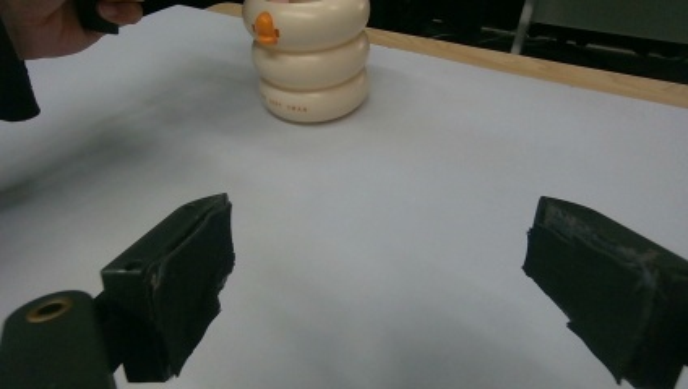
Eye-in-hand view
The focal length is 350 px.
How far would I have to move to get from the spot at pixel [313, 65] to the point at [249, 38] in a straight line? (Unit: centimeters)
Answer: 24.8 cm
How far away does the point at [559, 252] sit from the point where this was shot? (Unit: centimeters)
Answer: 8.1 cm
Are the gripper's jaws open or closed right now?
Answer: Open
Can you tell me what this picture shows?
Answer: Two dark gripper jaws are spread over a white tabletop, with a cream-coloured, ringed object bearing a small orange shape near the back and part of a person's hand at the upper left.
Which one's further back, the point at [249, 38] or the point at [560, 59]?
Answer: the point at [560, 59]
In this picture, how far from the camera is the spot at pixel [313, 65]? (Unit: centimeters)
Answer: 27.0 cm
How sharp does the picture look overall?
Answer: Somewhat soft and grainy
